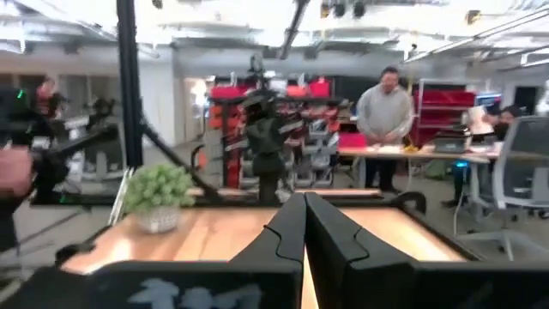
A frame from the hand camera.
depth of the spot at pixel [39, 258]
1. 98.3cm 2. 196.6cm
2.

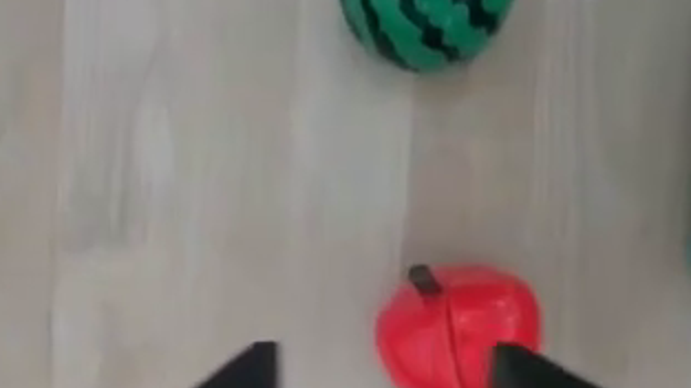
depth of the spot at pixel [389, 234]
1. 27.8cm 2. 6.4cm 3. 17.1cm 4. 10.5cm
1.

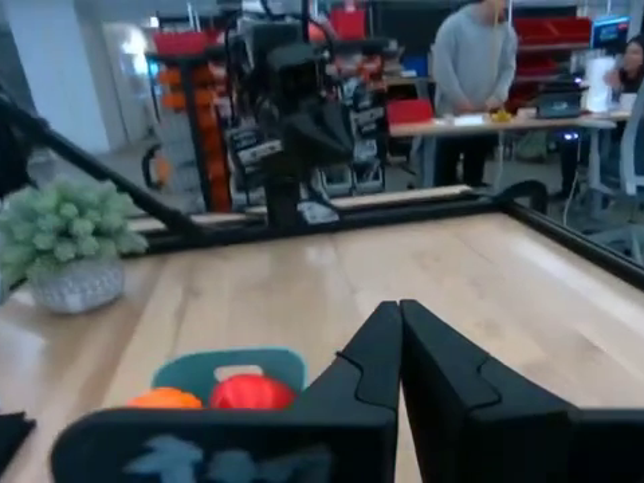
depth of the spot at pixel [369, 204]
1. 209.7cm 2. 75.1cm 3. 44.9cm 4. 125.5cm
2.

